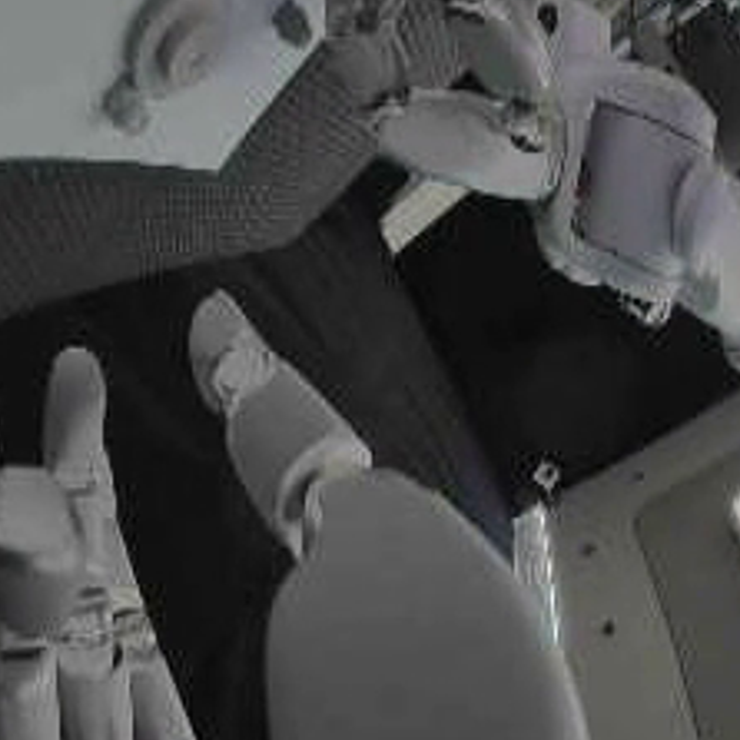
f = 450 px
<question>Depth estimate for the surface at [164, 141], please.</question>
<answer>11.0 in</answer>
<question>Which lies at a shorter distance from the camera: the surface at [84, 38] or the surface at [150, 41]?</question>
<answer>the surface at [84, 38]</answer>
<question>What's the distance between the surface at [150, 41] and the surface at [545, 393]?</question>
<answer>161.5 in</answer>
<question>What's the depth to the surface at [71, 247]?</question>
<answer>10.9 in</answer>
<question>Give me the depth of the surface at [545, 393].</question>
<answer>155.1 in</answer>
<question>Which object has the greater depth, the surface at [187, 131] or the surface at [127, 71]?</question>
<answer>the surface at [187, 131]</answer>
